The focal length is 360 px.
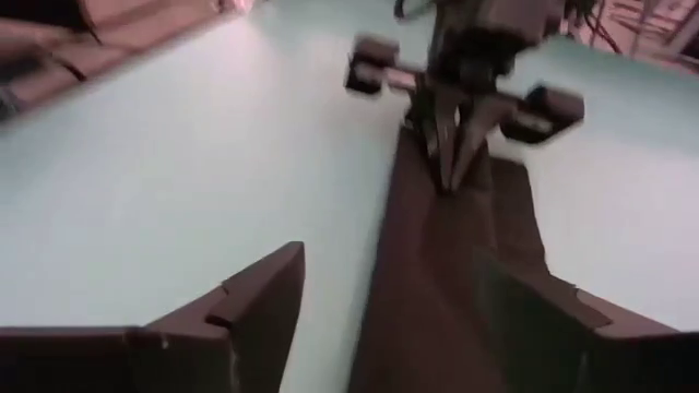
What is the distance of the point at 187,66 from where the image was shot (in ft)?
1.05

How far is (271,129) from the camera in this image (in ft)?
0.94

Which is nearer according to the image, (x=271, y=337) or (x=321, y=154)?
(x=271, y=337)

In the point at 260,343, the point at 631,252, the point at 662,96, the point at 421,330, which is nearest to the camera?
the point at 260,343

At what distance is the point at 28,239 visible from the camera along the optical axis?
18.7 centimetres

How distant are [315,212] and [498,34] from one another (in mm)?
173

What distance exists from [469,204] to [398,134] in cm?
9.2

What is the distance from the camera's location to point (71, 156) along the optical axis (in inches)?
9.01

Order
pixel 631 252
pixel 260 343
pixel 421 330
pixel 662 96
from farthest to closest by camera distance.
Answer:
pixel 662 96, pixel 631 252, pixel 421 330, pixel 260 343

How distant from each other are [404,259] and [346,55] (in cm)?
27.0

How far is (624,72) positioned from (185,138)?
0.60 m

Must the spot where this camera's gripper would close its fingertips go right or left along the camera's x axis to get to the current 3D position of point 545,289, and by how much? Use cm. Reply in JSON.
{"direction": "right", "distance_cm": 2.9}

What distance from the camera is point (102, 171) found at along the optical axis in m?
0.23

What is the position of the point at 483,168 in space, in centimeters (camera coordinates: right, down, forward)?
(10.8, -2.5, 29.4)

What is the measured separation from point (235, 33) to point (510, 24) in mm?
283

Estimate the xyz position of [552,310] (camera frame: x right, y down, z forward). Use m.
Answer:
(0.039, 0.022, 0.068)

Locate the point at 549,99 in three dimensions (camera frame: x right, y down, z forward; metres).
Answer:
(0.159, -0.080, 0.284)

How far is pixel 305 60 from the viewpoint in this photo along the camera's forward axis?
1.214 feet

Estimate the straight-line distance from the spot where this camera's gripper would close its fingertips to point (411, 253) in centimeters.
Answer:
11.8

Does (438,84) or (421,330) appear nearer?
(421,330)

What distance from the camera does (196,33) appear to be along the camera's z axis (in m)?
0.36

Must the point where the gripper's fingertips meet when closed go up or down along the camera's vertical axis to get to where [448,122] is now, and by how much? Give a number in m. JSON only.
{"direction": "up", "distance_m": 0.078}

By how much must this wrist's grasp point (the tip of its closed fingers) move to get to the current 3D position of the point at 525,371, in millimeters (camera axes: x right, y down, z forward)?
(28, 20, -32)

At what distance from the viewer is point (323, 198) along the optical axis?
248 millimetres

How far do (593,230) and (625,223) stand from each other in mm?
38

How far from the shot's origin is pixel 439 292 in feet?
0.68
